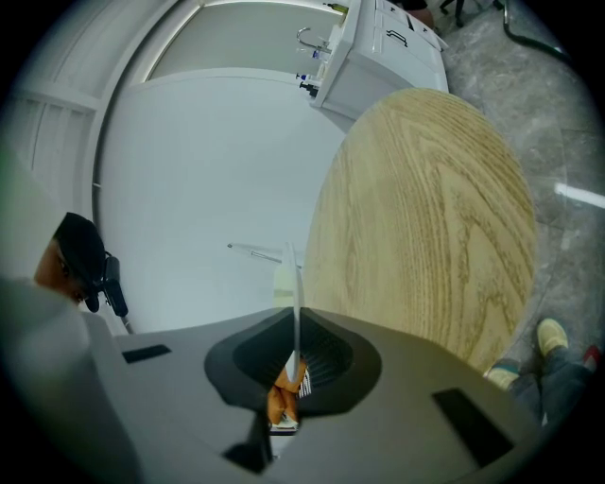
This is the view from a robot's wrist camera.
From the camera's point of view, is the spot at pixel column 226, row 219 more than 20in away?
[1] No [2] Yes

2

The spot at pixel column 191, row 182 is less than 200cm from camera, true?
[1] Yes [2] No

1

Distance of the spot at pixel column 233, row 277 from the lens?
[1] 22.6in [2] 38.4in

2

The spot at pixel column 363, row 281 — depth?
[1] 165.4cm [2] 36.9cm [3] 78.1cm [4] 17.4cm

4

